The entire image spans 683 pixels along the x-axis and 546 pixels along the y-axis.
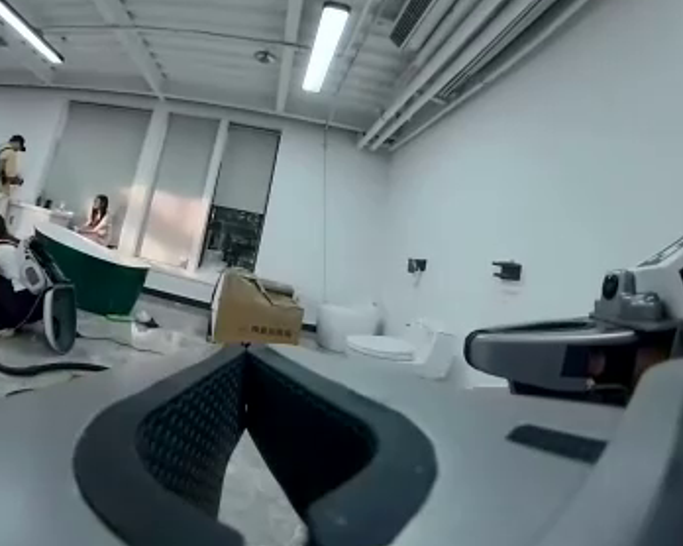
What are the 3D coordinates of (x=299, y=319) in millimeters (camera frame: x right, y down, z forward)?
(-367, 421, 2727)

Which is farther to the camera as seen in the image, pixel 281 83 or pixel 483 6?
pixel 281 83

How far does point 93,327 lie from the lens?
6.035 ft

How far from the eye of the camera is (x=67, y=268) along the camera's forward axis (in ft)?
6.189

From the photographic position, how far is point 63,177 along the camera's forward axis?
279.9cm

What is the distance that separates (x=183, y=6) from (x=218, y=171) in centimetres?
215.4

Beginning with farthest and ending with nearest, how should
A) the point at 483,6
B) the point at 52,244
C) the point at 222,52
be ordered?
1. the point at 222,52
2. the point at 52,244
3. the point at 483,6

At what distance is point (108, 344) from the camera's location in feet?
5.584

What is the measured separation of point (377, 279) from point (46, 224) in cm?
385.9

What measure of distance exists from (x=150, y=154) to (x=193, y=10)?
2092 millimetres

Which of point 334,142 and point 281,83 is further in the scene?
point 334,142

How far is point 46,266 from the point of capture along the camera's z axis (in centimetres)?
127.1

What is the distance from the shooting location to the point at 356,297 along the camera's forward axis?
13.065 ft

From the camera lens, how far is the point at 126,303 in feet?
7.581

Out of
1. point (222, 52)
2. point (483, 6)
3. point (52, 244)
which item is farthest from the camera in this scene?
point (222, 52)

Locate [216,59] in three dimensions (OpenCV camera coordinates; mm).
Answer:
(-1258, -2347, 2514)

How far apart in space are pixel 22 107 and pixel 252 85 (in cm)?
381.2

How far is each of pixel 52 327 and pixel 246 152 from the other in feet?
10.359

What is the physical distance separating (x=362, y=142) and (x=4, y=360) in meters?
4.092

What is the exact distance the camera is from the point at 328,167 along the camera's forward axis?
3822mm

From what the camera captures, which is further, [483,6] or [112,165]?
[112,165]

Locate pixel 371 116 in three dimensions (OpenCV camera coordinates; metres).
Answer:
(0.490, -1.996, 3.642)

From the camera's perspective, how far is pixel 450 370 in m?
2.306
